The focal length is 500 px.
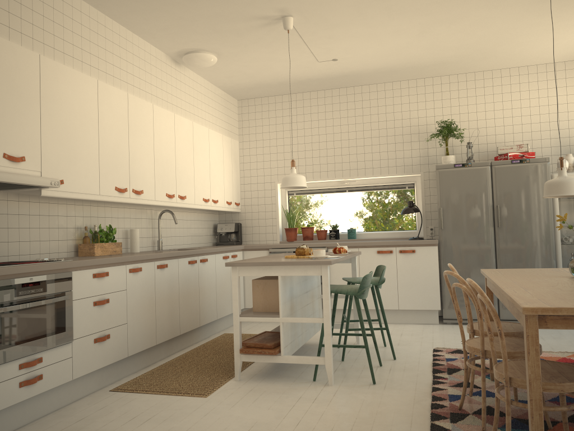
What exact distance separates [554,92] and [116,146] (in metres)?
4.78

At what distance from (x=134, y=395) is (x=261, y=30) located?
319 centimetres

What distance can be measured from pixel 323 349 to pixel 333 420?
171cm

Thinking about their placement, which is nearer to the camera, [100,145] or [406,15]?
[100,145]

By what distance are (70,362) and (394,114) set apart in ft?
15.1

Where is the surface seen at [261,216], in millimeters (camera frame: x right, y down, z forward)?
(-340, 60, 6636)

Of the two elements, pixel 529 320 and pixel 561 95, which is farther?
pixel 561 95

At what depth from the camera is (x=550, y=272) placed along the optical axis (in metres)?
3.12

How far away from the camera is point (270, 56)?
5.17 metres

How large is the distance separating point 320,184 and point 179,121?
2.16 metres

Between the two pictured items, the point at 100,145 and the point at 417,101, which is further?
the point at 417,101

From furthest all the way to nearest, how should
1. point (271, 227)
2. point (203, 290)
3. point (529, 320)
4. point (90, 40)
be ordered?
point (271, 227)
point (203, 290)
point (90, 40)
point (529, 320)

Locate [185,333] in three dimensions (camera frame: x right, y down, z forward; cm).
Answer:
(-97, 116, 475)

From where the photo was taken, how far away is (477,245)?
17.6ft

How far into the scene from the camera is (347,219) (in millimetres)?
6478

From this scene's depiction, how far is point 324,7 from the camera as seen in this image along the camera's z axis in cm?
407

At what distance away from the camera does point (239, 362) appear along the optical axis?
3623 mm

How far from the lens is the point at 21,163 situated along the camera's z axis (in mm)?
3157

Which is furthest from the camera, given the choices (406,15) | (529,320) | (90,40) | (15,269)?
(406,15)

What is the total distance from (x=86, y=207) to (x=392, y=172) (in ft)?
11.8

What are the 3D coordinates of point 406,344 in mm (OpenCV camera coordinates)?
(1107, 1223, 4596)

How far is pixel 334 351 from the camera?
4435mm

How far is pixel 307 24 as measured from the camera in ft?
14.5
